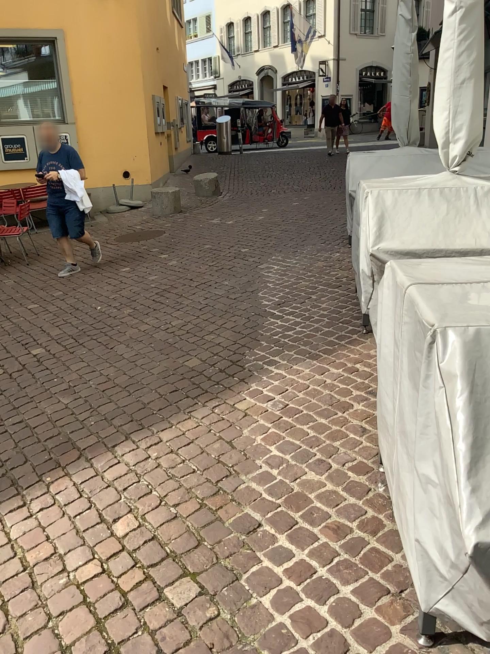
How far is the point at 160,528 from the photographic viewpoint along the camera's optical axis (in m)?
2.09

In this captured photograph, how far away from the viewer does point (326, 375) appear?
312cm

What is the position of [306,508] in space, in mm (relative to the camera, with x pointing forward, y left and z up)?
(2102, -241, -730)

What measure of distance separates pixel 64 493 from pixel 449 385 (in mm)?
1821

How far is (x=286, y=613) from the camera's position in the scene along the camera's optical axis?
1.66m

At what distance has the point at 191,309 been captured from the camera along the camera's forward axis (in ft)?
15.0

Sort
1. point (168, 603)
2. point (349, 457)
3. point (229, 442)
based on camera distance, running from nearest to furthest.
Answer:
point (168, 603) < point (349, 457) < point (229, 442)

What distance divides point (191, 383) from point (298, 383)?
65 centimetres

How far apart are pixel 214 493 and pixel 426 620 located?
3.19 ft

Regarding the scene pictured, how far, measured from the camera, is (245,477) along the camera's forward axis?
7.66 feet

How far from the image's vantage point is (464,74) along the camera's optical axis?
3.39 metres

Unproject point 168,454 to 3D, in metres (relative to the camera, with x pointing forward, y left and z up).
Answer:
(2.57, 0.36, -0.64)

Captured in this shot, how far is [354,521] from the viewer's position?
6.57 feet

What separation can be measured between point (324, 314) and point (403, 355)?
2.43 m

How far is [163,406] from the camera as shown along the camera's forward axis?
305 cm

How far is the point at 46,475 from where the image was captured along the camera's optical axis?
8.32 ft

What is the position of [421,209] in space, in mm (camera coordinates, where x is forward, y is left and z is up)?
(3367, -1099, 684)

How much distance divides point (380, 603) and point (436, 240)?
2200mm

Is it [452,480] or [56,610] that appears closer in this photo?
[452,480]

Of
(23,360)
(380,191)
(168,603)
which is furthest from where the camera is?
(23,360)

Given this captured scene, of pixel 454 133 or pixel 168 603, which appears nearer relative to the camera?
pixel 168 603

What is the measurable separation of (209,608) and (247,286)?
3.45 meters
